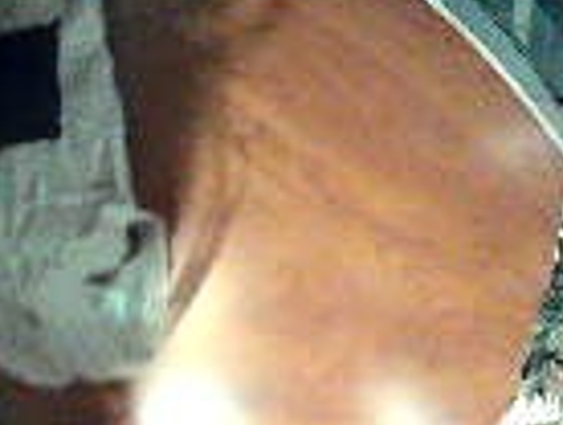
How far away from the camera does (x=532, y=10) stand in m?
0.728

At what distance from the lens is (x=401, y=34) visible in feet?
1.000

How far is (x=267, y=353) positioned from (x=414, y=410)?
8.48 inches

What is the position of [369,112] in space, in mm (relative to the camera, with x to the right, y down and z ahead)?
(84, -102, 294)

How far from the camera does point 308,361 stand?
276 millimetres

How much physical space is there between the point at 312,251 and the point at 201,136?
136mm

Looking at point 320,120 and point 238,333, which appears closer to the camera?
point 238,333

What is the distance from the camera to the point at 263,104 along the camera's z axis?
0.267 metres

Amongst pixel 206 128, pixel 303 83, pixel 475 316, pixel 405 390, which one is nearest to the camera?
pixel 206 128

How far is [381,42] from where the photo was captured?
11.72 inches

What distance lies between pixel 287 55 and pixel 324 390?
325mm

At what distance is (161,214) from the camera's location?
24.7cm

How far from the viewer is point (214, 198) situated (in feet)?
0.843

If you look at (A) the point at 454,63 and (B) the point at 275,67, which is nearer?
(B) the point at 275,67

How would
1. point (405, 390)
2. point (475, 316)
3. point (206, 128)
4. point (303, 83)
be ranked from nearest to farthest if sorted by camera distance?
point (206, 128)
point (303, 83)
point (405, 390)
point (475, 316)

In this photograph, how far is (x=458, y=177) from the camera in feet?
1.072

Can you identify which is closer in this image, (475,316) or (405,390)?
(405,390)

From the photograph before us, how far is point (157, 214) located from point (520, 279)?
1.586ft

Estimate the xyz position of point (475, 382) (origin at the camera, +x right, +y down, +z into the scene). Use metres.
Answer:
(0.268, 0.248, 0.340)

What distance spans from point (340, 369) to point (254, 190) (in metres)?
0.196

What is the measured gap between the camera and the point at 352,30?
0.948 feet

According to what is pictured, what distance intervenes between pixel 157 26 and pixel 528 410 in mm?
1131

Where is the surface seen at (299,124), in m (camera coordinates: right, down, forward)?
(0.014, -0.079, 0.275)
